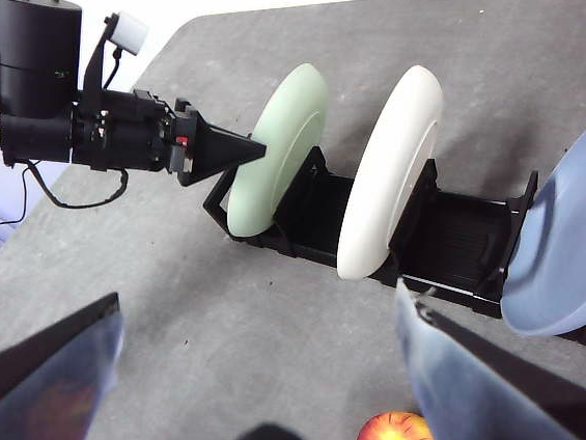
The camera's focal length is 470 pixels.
<question>Which of the two, the blue plate at [545, 269] or the pale green plate at [280, 149], is closer to the gripper's fingertips right now? Answer in JSON.</question>
<answer>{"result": "pale green plate"}</answer>
<question>Horizontal position check: is the pale green plate at [280, 149] right or left of the black plate rack at [441, 248] in the image? Answer in JSON.</question>
<answer>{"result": "left"}</answer>
<question>Does forward motion of 16 inches put the gripper's fingertips on the near side of the point level with the black plate rack at [441, 248]? Answer in JSON.</question>
<answer>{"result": false}</answer>
<question>which way does the black plate rack at [441, 248] move in the image to get to the pale green plate at [280, 149], up or down? Answer in JSON.</question>
<answer>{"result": "up"}</answer>
